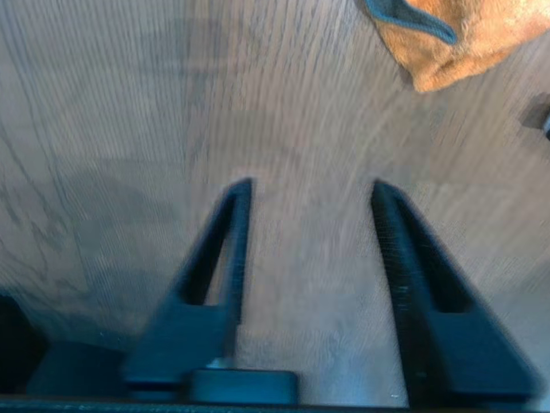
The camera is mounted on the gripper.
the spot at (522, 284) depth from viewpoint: 49.8 centimeters.
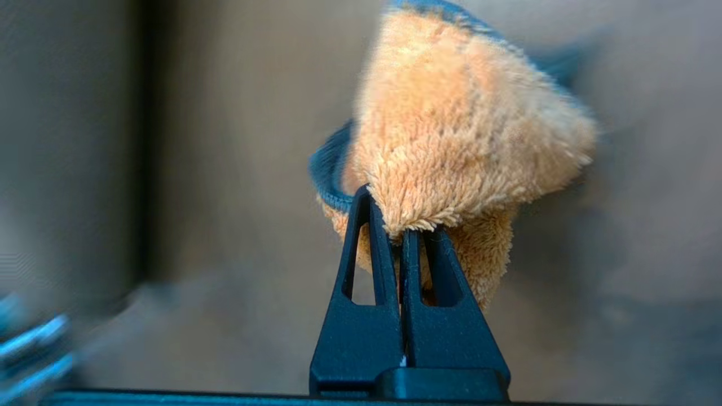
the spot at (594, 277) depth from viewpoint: 17.3 centimeters.
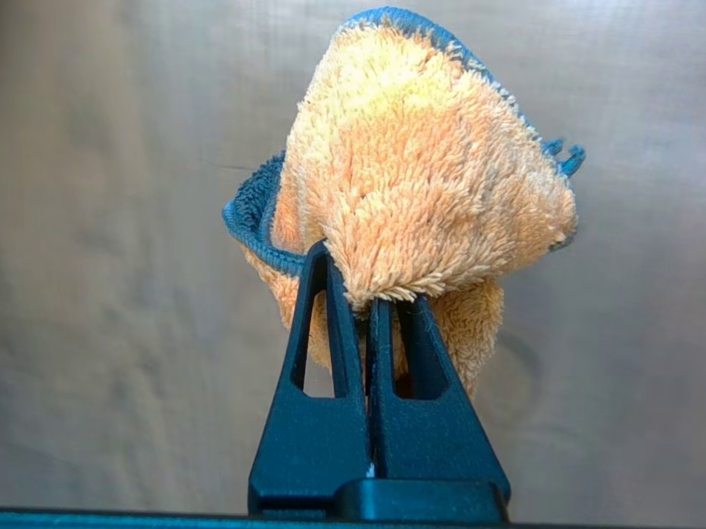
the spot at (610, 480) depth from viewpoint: 29.7 centimeters.
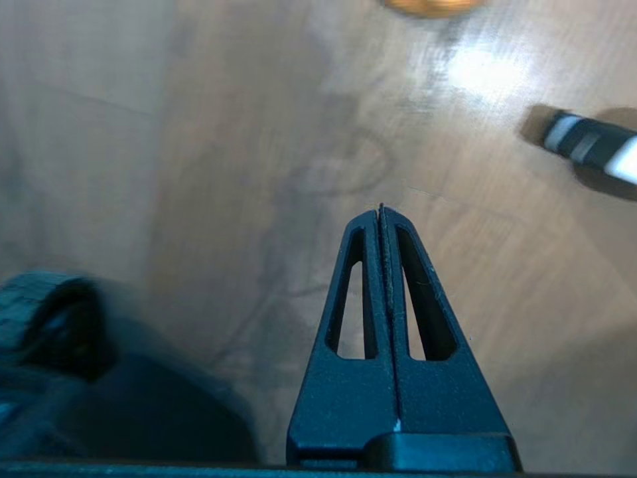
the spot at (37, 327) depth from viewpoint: 40.8 centimeters.
